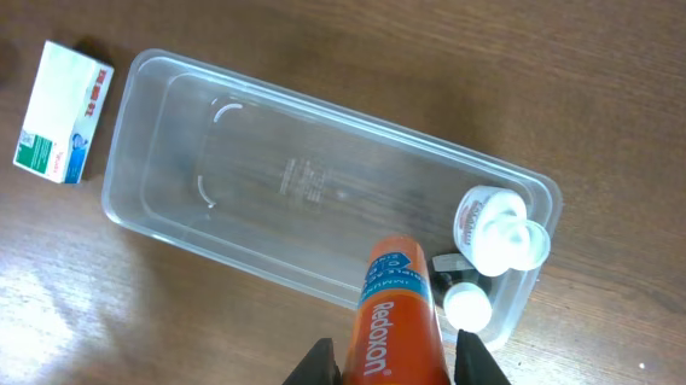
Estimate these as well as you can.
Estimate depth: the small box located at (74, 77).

35.7 centimeters

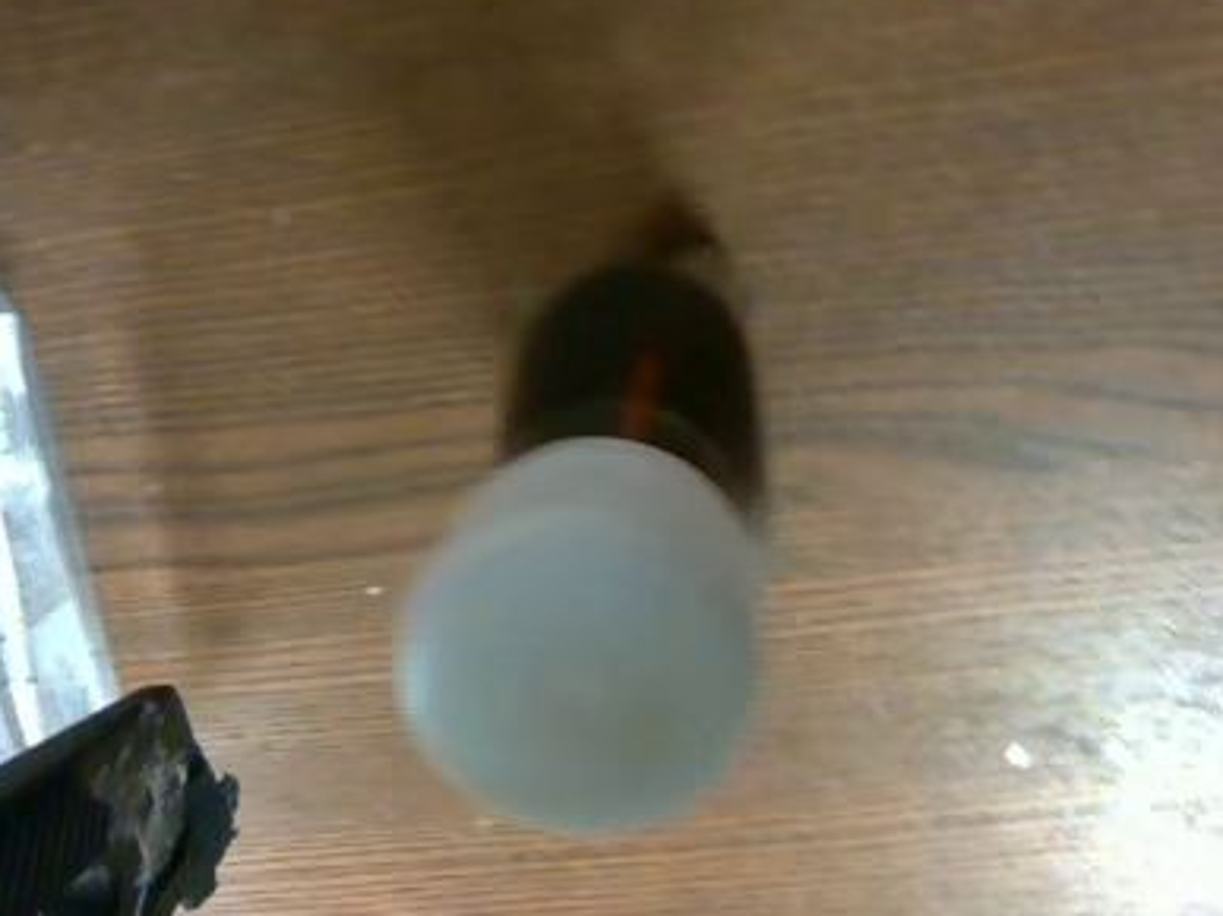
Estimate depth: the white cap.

8.2 centimeters

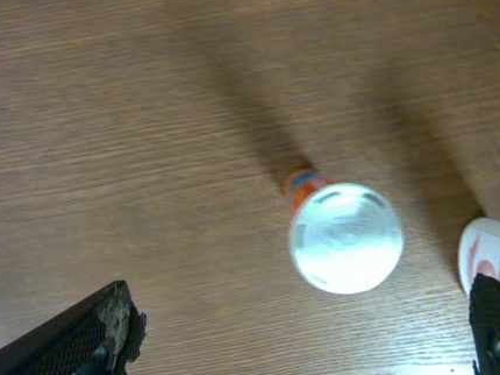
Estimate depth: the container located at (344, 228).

11.4 centimeters

